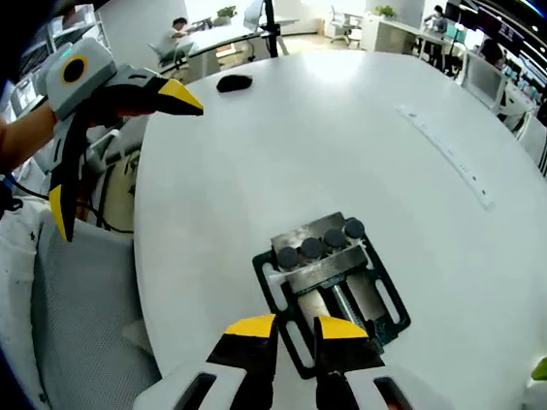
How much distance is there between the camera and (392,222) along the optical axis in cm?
23.8

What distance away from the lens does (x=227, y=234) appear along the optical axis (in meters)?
0.258

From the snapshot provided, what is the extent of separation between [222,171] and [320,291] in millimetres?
231

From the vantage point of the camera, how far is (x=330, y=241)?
0.560 ft

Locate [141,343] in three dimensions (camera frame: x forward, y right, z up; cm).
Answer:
(19.5, -19.3, -18.6)

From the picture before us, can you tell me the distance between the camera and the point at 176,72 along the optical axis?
2.758 metres

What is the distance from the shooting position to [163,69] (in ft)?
9.465

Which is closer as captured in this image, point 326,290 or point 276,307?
point 326,290

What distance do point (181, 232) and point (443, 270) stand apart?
0.362 metres

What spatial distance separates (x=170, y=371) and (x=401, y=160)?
1.515 ft

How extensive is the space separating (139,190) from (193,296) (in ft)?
0.770

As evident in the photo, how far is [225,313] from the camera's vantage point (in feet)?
0.674

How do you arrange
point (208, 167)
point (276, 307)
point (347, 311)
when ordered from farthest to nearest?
point (208, 167), point (276, 307), point (347, 311)

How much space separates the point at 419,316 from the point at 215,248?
0.266 m

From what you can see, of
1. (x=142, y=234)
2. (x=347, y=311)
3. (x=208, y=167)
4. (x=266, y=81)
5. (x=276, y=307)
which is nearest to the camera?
(x=347, y=311)

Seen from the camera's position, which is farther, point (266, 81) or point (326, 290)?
point (266, 81)

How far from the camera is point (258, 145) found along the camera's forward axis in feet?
1.111

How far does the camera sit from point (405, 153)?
0.300m

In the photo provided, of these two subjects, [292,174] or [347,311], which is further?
[292,174]

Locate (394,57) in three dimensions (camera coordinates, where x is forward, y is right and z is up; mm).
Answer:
(611, 498, 662)

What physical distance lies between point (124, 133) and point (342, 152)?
1.559 meters

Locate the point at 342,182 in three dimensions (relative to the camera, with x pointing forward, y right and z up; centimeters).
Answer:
(28.0, 9.8, 3.3)

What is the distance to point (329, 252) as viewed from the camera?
0.183 meters
